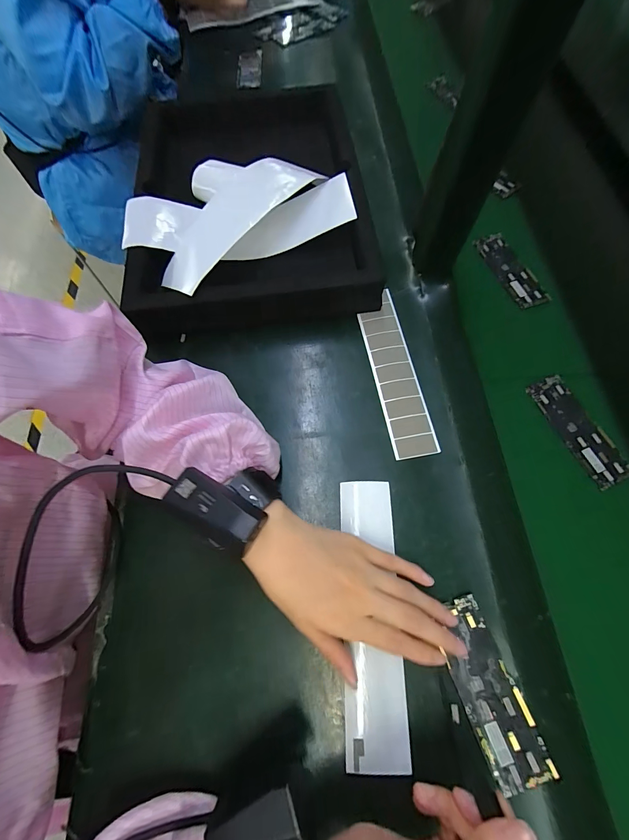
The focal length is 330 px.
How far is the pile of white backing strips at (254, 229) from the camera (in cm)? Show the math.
Edge pixels: (161, 284), (352, 194)
True span ≈ 27.9 cm
Span in the image = √((352 − 161)² + (284 − 194)²) = 211 px
Depth = focal length × true span ÷ span in the image = 330 × 27.9 ÷ 211 = 43.6 cm
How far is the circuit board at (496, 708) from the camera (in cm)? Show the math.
Edge pixels: (450, 602), (532, 789)
True span ≈ 16.2 cm
Span in the image = √((532 − 450)² + (789 − 602)²) = 204 px
Depth = focal length × true span ÷ span in the image = 330 × 16.2 ÷ 204 = 26.2 cm
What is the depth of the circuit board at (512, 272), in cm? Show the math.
Edge pixels: (484, 237), (537, 306)
True span ≈ 11.2 cm
Span in the image = √((537 − 484)² + (306 − 237)²) = 87 px
Depth = focal length × true span ÷ span in the image = 330 × 11.2 ÷ 87 = 42.5 cm
